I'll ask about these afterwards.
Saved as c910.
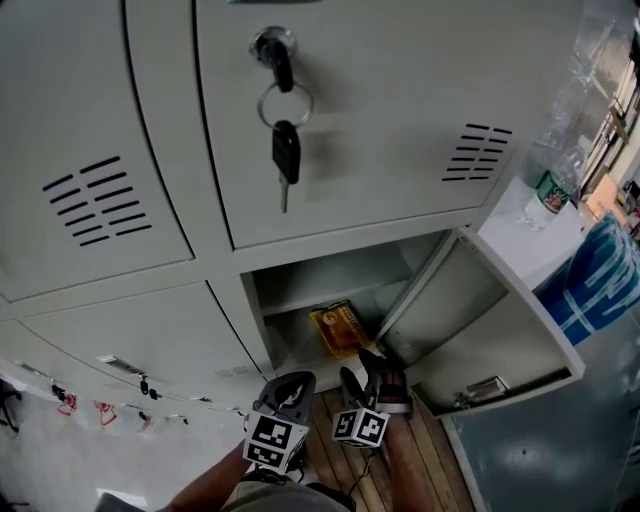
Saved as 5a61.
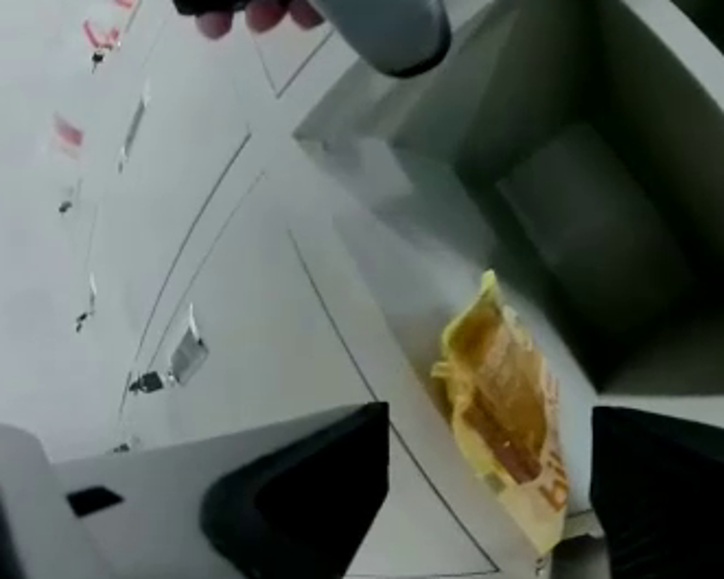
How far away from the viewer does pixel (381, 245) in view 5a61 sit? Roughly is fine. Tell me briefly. Maybe 0.19 m.
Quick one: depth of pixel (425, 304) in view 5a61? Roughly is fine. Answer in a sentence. The depth is 0.19 m.
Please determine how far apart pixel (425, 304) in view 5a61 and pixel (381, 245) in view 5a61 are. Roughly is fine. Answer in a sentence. It comes to 0.04 m.
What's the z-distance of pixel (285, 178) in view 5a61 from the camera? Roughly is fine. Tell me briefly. Somewhere near 0.19 m.
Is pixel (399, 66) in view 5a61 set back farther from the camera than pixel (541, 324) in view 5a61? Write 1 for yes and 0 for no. 0
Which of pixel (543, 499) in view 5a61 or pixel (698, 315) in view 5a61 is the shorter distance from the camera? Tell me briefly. Pixel (543, 499) in view 5a61, I think.
